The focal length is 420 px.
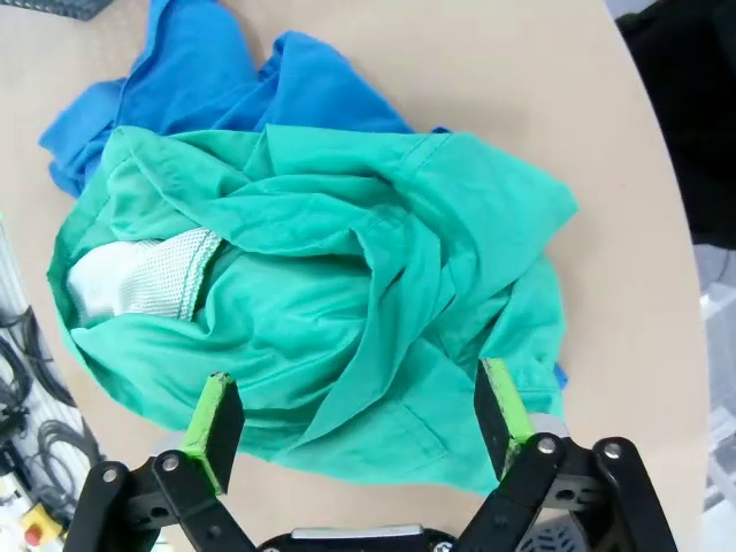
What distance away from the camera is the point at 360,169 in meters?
0.166

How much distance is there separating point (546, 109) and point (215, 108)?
0.212m

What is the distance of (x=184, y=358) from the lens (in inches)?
6.27

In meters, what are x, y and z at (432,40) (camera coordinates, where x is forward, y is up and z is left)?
(0.245, 0.164, -0.043)

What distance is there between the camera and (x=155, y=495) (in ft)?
0.277

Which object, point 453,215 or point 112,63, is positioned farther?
point 112,63

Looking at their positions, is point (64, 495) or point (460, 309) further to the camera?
point (64, 495)

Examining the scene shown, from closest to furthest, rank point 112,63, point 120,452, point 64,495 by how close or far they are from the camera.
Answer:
point 112,63, point 120,452, point 64,495

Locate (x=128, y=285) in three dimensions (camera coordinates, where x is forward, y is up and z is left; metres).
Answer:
(0.177, 0.000, 0.114)

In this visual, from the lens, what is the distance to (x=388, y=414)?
16.1 cm

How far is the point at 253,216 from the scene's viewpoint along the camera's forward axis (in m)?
0.158

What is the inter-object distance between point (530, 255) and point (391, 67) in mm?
160

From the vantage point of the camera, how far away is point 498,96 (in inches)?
9.75

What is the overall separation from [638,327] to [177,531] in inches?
19.76

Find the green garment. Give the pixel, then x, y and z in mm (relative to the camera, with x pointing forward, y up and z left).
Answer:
(334, 299), at (151, -5, 12)

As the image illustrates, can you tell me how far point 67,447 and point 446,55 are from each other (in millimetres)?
819

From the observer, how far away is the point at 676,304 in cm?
25.8

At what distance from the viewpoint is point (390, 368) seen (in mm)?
151
